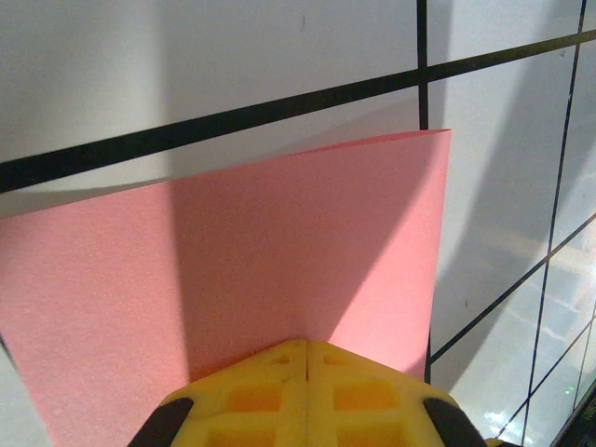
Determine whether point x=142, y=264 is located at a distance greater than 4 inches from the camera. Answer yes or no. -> no
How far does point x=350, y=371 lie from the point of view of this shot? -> around 2.9 inches
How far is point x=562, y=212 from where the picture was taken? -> around 7.1 inches
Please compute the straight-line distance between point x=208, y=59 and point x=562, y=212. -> around 7.5 inches
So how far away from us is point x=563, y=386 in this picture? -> around 10.8 inches
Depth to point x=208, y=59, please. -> around 2.5 inches
